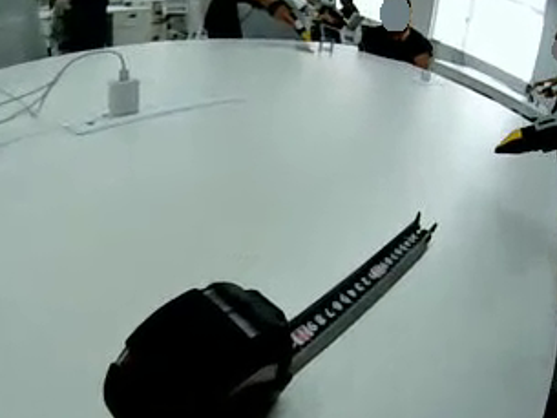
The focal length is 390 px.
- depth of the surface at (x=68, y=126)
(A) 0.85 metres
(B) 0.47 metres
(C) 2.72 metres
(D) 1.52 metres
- (B)
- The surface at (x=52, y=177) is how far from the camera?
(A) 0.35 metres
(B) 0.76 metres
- (A)
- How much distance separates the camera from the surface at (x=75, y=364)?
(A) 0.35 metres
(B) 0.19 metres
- (B)
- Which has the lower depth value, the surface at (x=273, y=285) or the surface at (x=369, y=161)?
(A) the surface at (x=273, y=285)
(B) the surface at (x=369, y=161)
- (A)
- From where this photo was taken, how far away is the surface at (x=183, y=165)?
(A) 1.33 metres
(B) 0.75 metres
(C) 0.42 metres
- (C)
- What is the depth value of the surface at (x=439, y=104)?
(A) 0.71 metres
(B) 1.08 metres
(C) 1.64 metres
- (B)
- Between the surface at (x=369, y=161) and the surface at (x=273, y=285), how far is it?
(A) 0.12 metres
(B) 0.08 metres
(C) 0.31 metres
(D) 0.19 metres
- (C)
